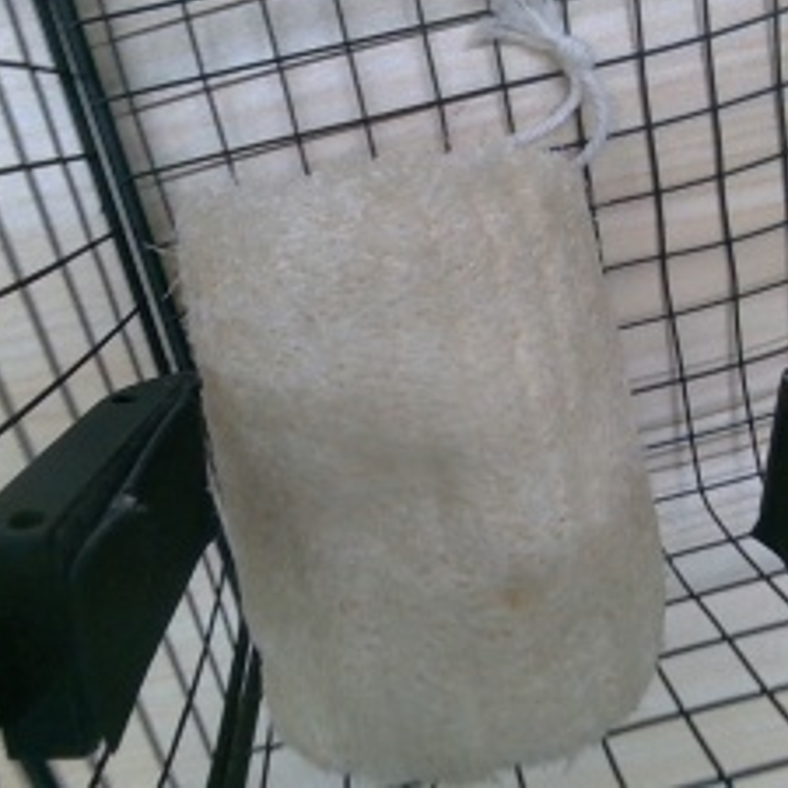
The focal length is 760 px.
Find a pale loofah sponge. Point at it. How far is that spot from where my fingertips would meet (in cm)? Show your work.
Where the fingertips would meet: at (478, 418), depth ≈ 11.4 cm
Pale loofah sponge: at (443, 516), depth ≈ 9.0 cm
Ahead = object depth − fingertip depth = 9.0 − 11.4 = -2.4 cm
Right of the fingertips ≈ -0.6 cm
Down from the fingertips ≈ 1.0 cm
Straight-line distance = √(ahead² + right² + down²) = √((-2.4)² + (-0.6)² + 1.0²) = 2.7 cm
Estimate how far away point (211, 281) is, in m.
0.088
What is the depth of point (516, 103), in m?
0.139
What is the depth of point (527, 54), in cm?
13.7
